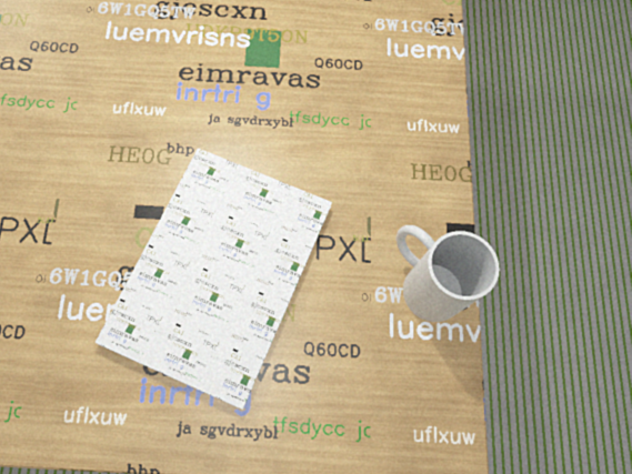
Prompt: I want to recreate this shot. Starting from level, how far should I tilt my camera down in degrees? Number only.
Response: 71

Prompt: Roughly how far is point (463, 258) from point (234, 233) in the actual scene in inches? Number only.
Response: 9.7

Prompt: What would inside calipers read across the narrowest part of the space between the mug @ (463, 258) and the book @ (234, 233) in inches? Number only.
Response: 3.3

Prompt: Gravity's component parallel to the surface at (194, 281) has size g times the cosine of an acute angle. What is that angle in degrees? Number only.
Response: 90

